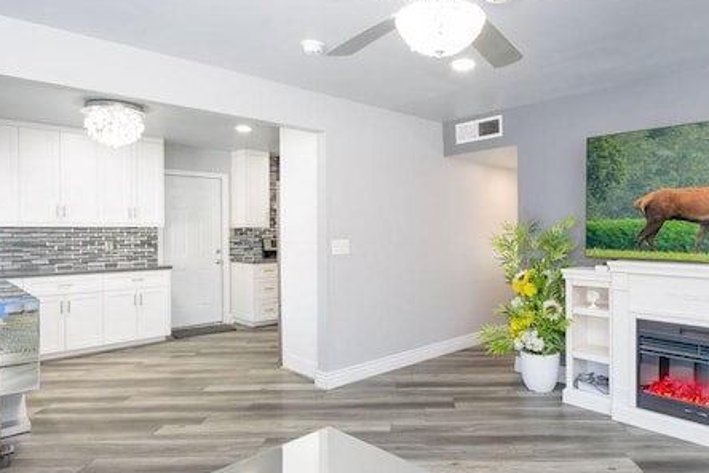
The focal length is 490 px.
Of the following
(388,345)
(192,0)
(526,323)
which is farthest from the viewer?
(388,345)

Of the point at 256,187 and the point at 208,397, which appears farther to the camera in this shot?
the point at 256,187

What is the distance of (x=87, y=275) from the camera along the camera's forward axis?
17.7 feet

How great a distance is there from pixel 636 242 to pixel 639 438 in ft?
4.33

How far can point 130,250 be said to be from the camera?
6.07 meters

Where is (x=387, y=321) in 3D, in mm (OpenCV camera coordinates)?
(317, 786, 4462)

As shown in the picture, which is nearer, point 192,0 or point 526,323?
point 192,0

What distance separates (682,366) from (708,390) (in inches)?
7.6

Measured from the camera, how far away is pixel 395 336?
4.52 meters

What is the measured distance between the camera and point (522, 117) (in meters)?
4.13

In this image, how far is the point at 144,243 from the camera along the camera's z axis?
6161 millimetres

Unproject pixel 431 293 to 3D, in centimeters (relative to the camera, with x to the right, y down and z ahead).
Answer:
(79, 57, 482)

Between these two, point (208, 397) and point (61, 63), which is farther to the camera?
point (208, 397)

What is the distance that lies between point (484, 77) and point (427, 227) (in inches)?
68.5

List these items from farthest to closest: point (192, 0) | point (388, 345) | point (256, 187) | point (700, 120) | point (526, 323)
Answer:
point (256, 187) > point (388, 345) > point (526, 323) > point (700, 120) > point (192, 0)

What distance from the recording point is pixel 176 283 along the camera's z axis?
6.48 metres

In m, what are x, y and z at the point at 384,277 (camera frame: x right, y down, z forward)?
(0.29, 0.37, 4.43)

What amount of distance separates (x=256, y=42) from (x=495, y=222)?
11.3 ft

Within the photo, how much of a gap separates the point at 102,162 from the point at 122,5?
3488mm

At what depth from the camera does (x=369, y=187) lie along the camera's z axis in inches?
171

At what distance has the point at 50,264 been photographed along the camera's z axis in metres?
5.56

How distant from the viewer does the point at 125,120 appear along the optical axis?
4177mm

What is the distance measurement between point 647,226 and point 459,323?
2320 mm
